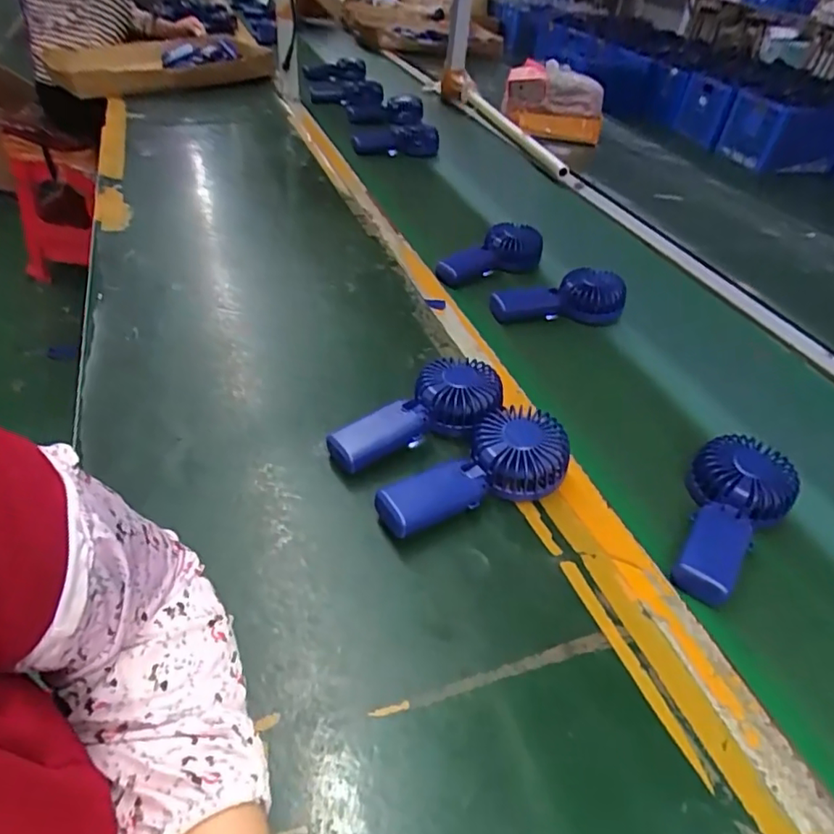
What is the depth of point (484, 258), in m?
0.793
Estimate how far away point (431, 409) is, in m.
0.526
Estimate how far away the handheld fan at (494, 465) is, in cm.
49.6
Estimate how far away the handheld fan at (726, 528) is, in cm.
49.1
